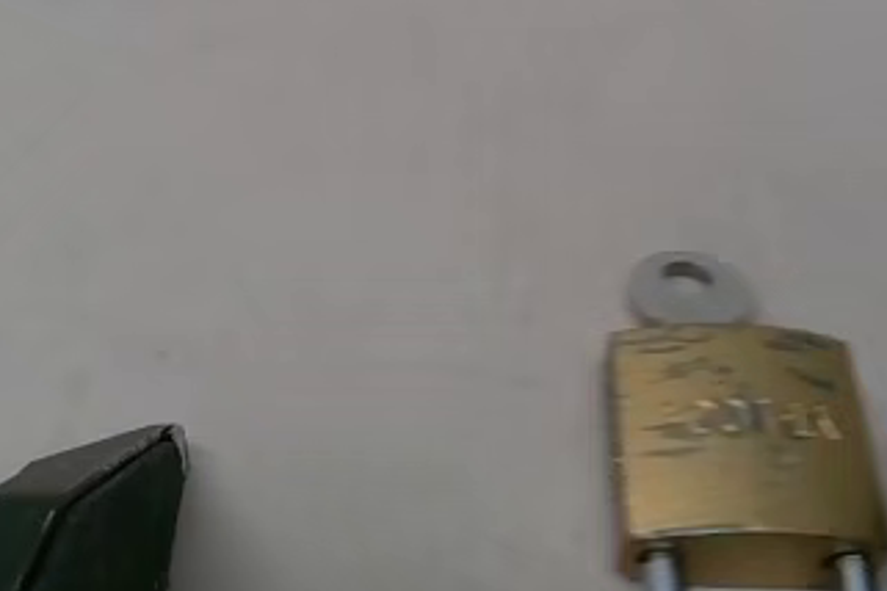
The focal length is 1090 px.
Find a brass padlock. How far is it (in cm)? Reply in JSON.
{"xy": [744, 476], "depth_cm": 9.9}
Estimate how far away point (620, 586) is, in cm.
10.1
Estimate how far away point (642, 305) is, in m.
0.121
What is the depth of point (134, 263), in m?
0.123
